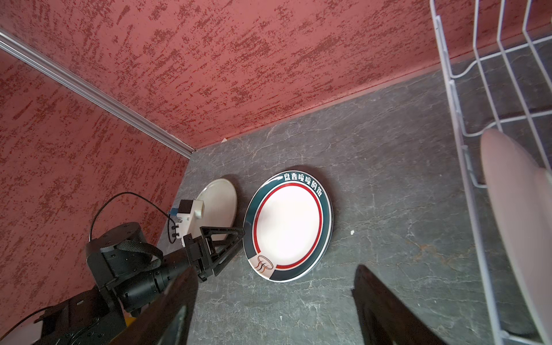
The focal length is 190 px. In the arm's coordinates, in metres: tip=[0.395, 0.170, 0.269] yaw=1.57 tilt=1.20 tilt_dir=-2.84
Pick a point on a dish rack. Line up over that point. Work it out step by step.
Dish rack: at (501, 334)
Going straight down, the gripper lands at: (384, 303)
Offset right in the picture ≈ 0.089 m
Offset up in the picture ≈ -0.024 m
Picture right, in the arm's axes = (cos(yaw), sin(yaw)) = (cos(1.57), sin(1.57)) = (0.001, 1.000)
Picture up, in the arm's axes = (-sin(yaw), cos(yaw)) = (-1.000, 0.001)
Move = offset right × picture right + offset up × picture up = 0.089 × (0.001, 1.000) + (-0.024) × (-1.000, 0.001) = (0.024, 0.089) m
New position = tip + move = (0.395, 0.170) + (0.024, 0.089) = (0.419, 0.259) m
Distance to move = √(0.024² + 0.089²) = 0.092 m
Lined up before moving (within 0.02 m)? 0.092 ≥ 0.02, so no
